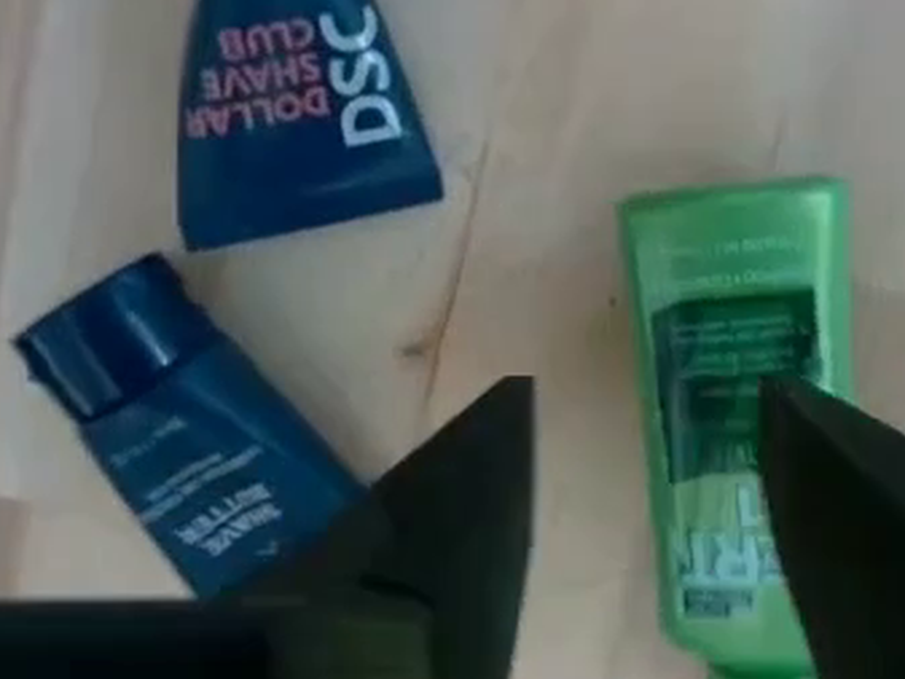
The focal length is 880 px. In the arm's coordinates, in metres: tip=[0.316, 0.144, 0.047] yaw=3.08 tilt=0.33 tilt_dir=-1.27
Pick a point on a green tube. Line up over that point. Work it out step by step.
Green tube: pixel (739, 441)
Going straight down, the gripper lands at: (672, 383)
Gap right in the picture ≈ 0.011 m
Gap up in the picture ≈ -0.008 m
Picture right, in the arm's axes = (cos(yaw), sin(yaw)) = (cos(3.08), sin(3.08)) = (-0.998, 0.062)
Picture up, in the arm's axes = (-sin(yaw), cos(yaw)) = (-0.062, -0.998)
Move = gap right · picture right + gap up · picture up = 0.011 · (-0.998, 0.062) + (-0.008) · (-0.062, -0.998) = (-0.010, 0.009) m
Target = tip + move = (0.316, 0.144) + (-0.010, 0.009) = (0.306, 0.153) m
Length of the move = √((-0.010)² + 0.009²) = 0.013 m
Lined up before moving (within 0.02 m)? 0.013 < 0.02, so yes
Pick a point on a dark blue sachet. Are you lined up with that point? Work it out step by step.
Dark blue sachet: pixel (277, 52)
Going straight down, the gripper lands at: (672, 383)
Gap right in the picture ≈ -0.066 m
Gap up in the picture ≈ 0.054 m
Picture right, in the arm's axes = (cos(yaw), sin(yaw)) = (cos(3.08), sin(3.08)) = (-0.998, 0.062)
Picture up, in the arm's axes = (-sin(yaw), cos(yaw)) = (-0.062, -0.998)
Move = gap right · picture right + gap up · picture up = -0.066 · (-0.998, 0.062) + 0.054 · (-0.062, -0.998) = (0.063, -0.058) m
Target = tip + move = (0.316, 0.144) + (0.063, -0.058) = (0.379, 0.086) m
Length of the move = √(0.063² + (-0.058)²) = 0.086 m
Lined up (within 0.02 m)? 0.086 ≥ 0.02, so no
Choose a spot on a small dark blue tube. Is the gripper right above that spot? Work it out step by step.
Small dark blue tube: pixel (186, 441)
Going straight down, the gripper lands at: (672, 383)
Gap right in the picture ≈ -0.083 m
Gap up in the picture ≈ -0.012 m
Picture right, in the arm's axes = (cos(yaw), sin(yaw)) = (cos(3.08), sin(3.08)) = (-0.998, 0.062)
Picture up, in the arm's axes = (-sin(yaw), cos(yaw)) = (-0.062, -0.998)
Move = gap right · picture right + gap up · picture up = -0.083 · (-0.998, 0.062) + (-0.012) · (-0.062, -0.998) = (0.084, 0.007) m
Target = tip + move = (0.316, 0.144) + (0.084, 0.007) = (0.400, 0.151) m
Length of the move = √(0.084² + 0.007²) = 0.084 m
Lined up (within 0.02 m)? 0.084 ≥ 0.02, so no
